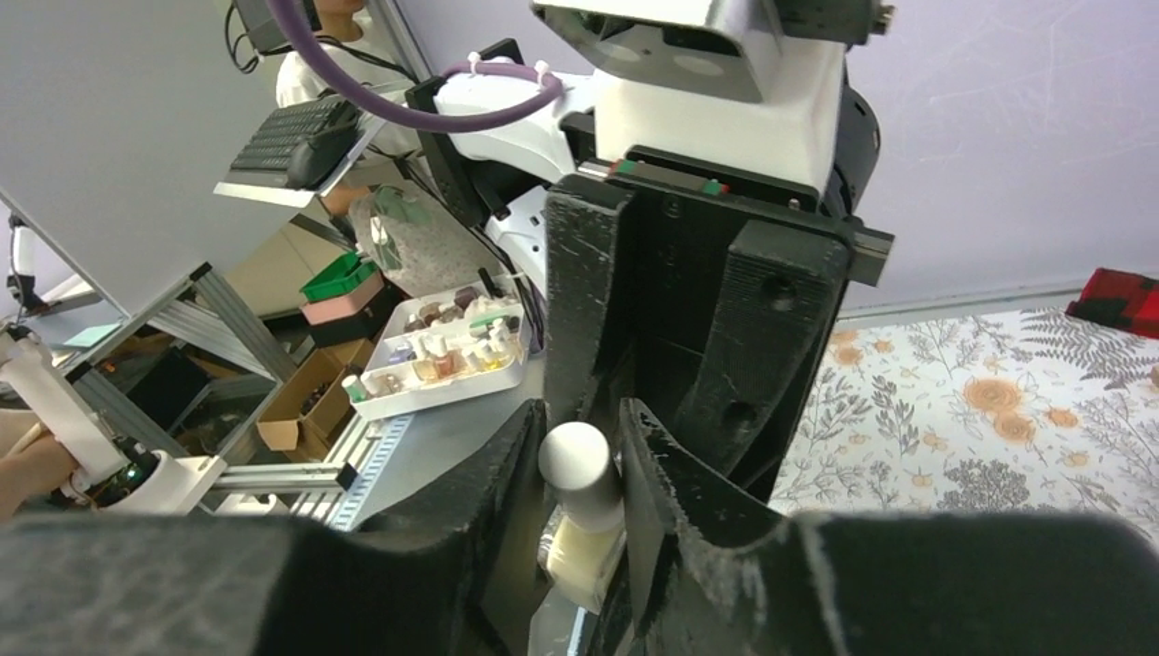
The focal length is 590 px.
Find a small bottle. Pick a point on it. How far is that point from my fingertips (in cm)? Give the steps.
Where the fingertips would meet: at (581, 407), depth ~ 14.9 cm
Small bottle: at (440, 356), depth ~ 87.9 cm
Ahead = object depth - fingertip depth = 87.9 - 14.9 = 73.0 cm
Right of the fingertips ~ -21.4 cm
Down from the fingertips ~ 1.3 cm
Total distance = sqrt(ahead**2 + right**2 + down**2) = sqrt(73.0**2 + (-21.4)**2 + 1.3**2) = 76.1 cm
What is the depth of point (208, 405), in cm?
258.1
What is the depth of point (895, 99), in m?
0.607
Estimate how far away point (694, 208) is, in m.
0.139
